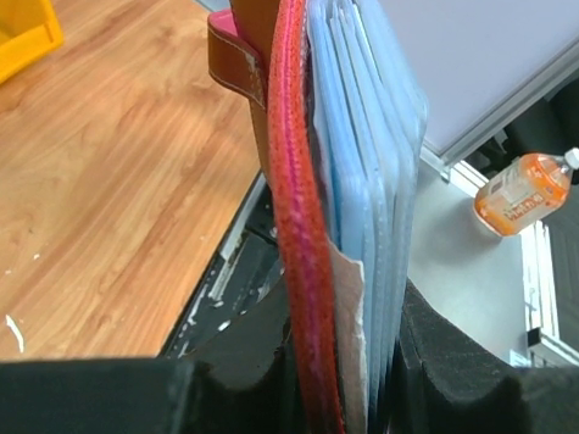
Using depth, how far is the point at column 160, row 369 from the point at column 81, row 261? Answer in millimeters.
511
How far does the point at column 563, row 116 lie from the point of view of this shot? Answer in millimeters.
2526
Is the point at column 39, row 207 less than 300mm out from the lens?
No.
